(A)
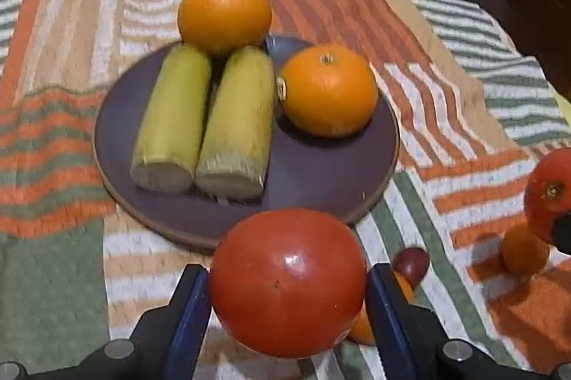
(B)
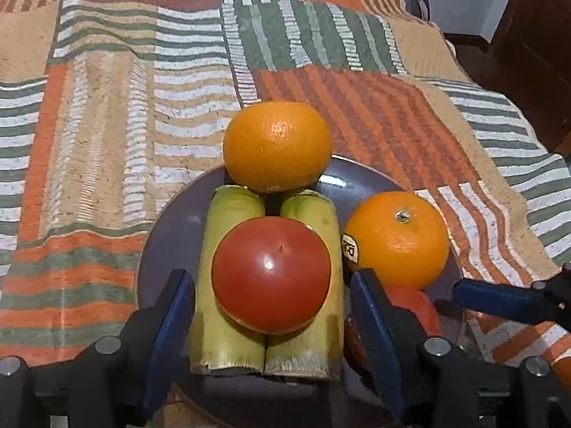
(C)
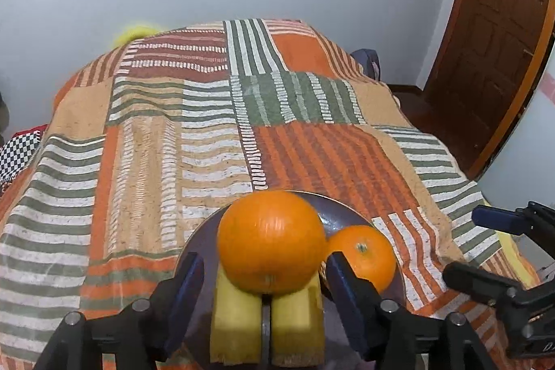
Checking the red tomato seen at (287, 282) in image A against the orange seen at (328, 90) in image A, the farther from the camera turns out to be the orange.
